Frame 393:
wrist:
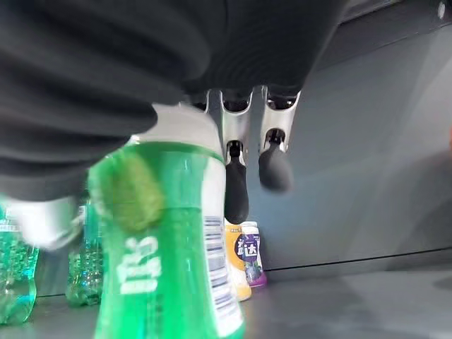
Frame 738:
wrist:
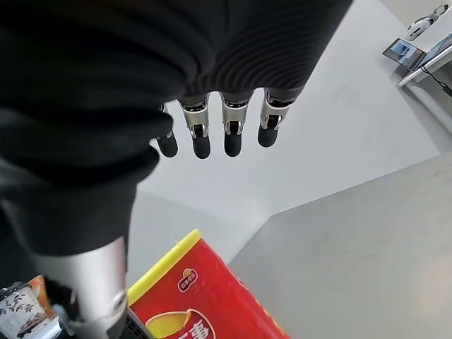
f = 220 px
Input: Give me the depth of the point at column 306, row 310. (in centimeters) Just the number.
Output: 35.4
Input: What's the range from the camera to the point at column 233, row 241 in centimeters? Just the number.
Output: 81.1
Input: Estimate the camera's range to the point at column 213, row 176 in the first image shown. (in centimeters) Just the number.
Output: 8.8
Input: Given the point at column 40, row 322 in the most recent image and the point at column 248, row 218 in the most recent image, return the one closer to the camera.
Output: point at column 40, row 322 in the most recent image
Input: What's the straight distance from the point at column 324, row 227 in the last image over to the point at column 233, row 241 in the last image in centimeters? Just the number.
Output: 34.4
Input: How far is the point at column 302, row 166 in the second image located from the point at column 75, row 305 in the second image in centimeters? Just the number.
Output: 97.5
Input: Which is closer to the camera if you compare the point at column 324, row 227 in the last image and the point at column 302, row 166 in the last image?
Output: point at column 324, row 227 in the last image
